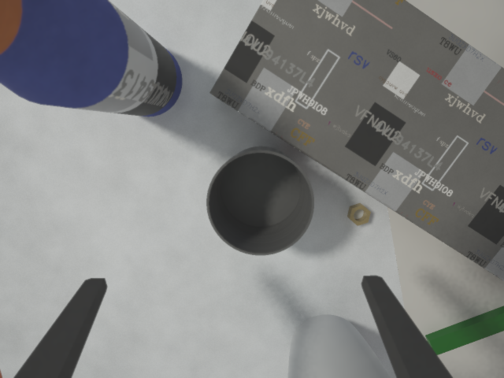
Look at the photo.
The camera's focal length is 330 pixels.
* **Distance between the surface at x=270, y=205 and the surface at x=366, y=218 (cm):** 6.5
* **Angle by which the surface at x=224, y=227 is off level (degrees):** 90
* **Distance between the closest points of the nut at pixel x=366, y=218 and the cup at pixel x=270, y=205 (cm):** 3.5
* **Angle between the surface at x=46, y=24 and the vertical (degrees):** 20
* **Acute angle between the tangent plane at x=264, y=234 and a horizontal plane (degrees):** 89
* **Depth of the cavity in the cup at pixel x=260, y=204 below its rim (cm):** 4.8
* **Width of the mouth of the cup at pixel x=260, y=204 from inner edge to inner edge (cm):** 5.4
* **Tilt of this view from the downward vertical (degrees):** 10
